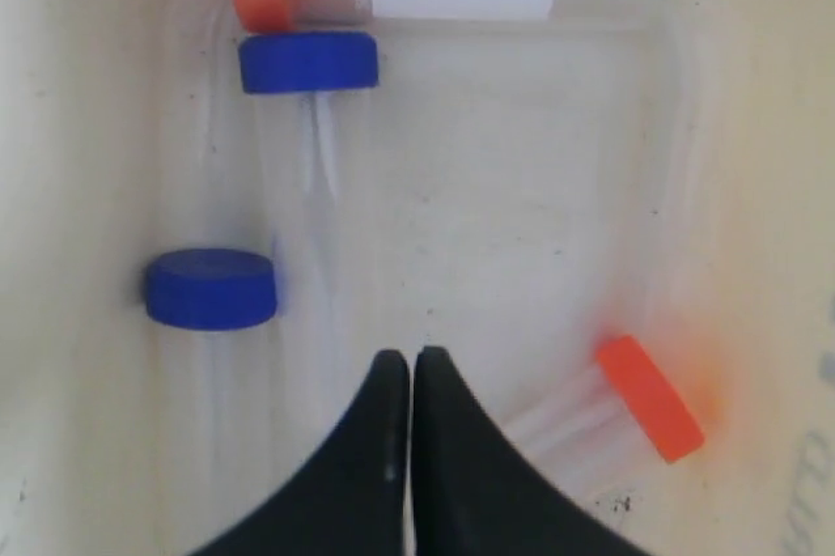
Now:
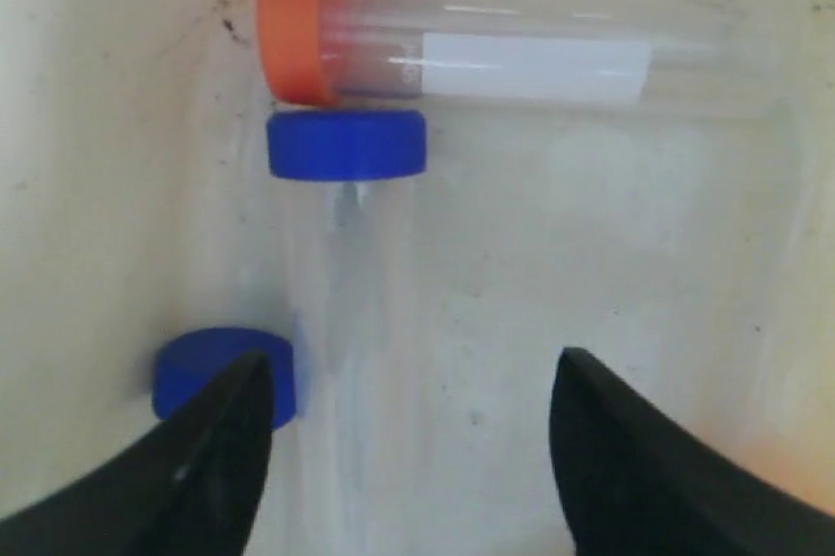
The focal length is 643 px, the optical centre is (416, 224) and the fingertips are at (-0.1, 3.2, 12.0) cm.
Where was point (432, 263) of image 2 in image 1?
[387, 171]
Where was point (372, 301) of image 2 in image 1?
[338, 208]
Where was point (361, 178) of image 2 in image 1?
[326, 89]
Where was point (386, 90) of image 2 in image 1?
[339, 17]
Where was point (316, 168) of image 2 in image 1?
[286, 81]
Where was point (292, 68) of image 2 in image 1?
out of view
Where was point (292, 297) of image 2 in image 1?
[268, 206]
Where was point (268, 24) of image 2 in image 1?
out of view
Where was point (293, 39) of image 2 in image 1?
out of view
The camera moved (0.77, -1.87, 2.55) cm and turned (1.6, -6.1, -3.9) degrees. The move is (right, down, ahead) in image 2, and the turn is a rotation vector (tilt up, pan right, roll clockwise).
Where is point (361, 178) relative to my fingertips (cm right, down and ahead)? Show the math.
Same point in image 1: (326, 89)
Lens distortion: small
Without the rotation = (326, 89) rotated by (-1.6, 6.1, 3.9) degrees = (404, 105)
Shift in y = 105 - 178 = -73 px
Pixels from centre = 105 - 224 = -119 px
Depth = (focal length * move down - pixels from centre * move ahead) / shift = (643 * (-1.87) - (-119) * 2.55) / (-73) = (-1202.41 - (-303.45)) / (-73) = -898.96 / (-73) = 12.3 cm
Right of the camera = (x - centre x) * depth / focal length = (361 - 416) * 12.3 / 643 = -1.1 cm
Down from the camera = (y - centre y) * depth / focal length = (178 - 224) * 12.3 / 643 = -0.9 cm
From the fingertips = (right, down, depth) - fingertips = (-1.1, -0.9, 12.3) - (-0.1, 3.2, 12.0) = (-1.0, -4.1, 0.3) cm
Would the fingertips close on that exact spot? no
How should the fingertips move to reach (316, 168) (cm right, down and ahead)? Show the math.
Same point in image 1: (286, 81)
Lens distortion: small
Without the rotation = (286, 81) rotated by (-1.6, 6.1, 3.9) degrees = (366, 96)
Shift in y = 96 - 168 = -72 px
Pixels from centre = 96 - 224 = -128 px
Depth = (focal length * move down - pixels from centre * move ahead) / shift = (643 * (-1.87) - (-128) * 2.55) / (-72) = (-1202.41 - (-326.4)) / (-72) = -876.01 / (-72) = 12.2 cm
Right of the camera = (x - centre x) * depth / focal length = (316 - 416) * 12.2 / 643 = -1.9 cm
Down from the camera = (y - centre y) * depth / focal length = (168 - 224) * 12.2 / 643 = -1.1 cm
From the fingertips = (right, down, depth) - fingertips = (-1.9, -1.1, 12.2) - (-0.1, 3.2, 12.0) = (-1.8, -4.3, 0.2) cm
Would the fingertips close on that exact spot? no
